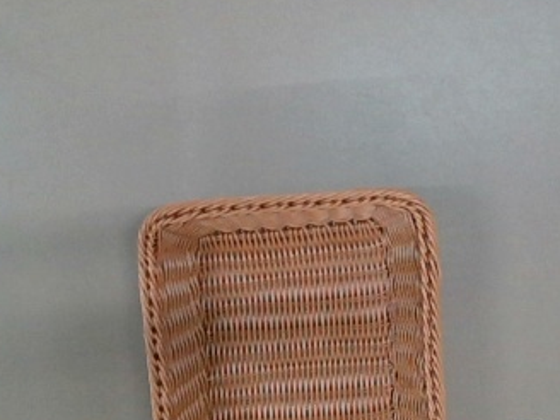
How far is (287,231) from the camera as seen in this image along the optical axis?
1.981 feet

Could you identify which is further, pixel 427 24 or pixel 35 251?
pixel 35 251

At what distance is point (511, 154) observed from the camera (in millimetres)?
580

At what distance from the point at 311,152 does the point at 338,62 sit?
0.084 m

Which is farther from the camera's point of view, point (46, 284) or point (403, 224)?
point (46, 284)

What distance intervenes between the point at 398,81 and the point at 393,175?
3.32 inches

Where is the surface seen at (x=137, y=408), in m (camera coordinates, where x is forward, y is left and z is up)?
(0.636, 0.130, -0.184)

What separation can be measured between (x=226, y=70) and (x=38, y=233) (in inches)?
8.86

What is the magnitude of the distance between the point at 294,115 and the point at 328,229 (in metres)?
0.107

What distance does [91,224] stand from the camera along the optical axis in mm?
622

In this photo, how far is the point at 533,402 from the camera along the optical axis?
0.602 meters

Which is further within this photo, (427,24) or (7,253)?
(7,253)

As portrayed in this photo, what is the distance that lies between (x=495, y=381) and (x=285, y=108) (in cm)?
32.0

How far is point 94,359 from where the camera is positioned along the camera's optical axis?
63.5 cm

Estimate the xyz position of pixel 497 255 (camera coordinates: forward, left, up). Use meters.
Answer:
(0.591, -0.201, -0.042)

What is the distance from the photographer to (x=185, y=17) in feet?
1.949

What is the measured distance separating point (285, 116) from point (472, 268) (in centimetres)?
21.9

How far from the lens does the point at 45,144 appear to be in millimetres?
618

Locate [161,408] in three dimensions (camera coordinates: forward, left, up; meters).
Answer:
(0.578, 0.099, -0.168)

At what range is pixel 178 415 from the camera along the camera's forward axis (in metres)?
0.590

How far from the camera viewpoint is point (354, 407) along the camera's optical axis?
2.018 ft
